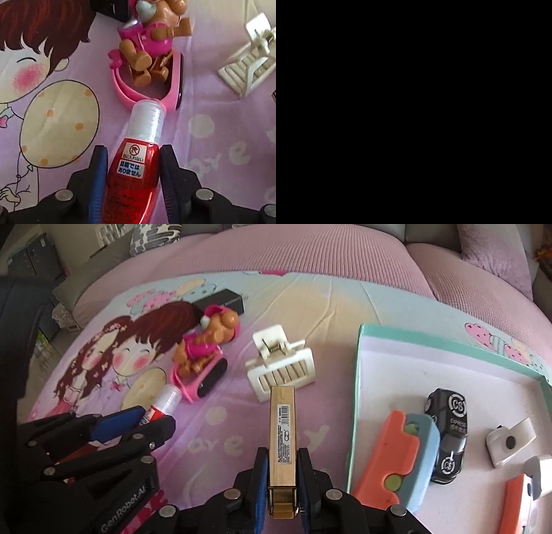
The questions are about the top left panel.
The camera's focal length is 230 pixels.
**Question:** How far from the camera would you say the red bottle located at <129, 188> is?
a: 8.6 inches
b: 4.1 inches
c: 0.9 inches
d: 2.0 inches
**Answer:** b

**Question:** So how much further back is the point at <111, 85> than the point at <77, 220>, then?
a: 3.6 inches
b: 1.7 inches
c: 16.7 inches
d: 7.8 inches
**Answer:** a

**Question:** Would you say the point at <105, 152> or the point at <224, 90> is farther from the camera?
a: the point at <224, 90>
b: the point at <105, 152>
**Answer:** a

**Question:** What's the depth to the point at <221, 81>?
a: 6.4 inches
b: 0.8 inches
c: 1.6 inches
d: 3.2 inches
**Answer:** a

